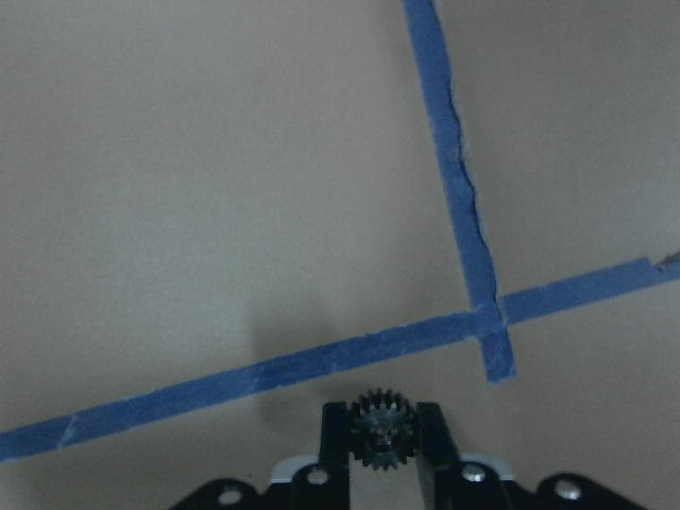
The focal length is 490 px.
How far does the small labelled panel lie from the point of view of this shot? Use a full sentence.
I'd need a view that shows the small labelled panel, and this one doesn't.

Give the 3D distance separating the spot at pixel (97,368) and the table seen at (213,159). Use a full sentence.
The distance from the spot at pixel (97,368) to the table seen at (213,159) is 3.0 inches.

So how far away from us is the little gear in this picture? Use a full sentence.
The little gear is at a depth of 5.5 inches.

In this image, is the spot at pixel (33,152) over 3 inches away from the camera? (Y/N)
Y

